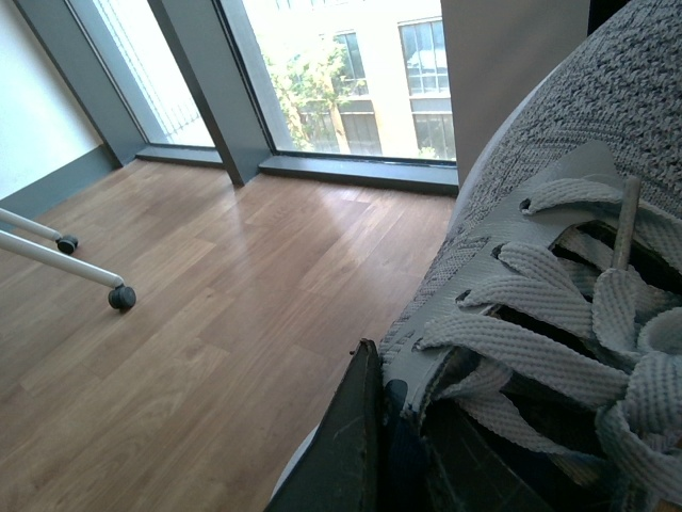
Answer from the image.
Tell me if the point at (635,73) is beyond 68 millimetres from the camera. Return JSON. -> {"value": true}
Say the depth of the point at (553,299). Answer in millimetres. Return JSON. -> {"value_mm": 79}
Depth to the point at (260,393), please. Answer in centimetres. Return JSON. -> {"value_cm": 78.7}
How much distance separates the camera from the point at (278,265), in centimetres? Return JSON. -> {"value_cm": 113.6}
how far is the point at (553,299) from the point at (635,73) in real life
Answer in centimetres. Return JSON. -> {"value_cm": 8.2}
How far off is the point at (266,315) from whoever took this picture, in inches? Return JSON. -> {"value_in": 38.3}
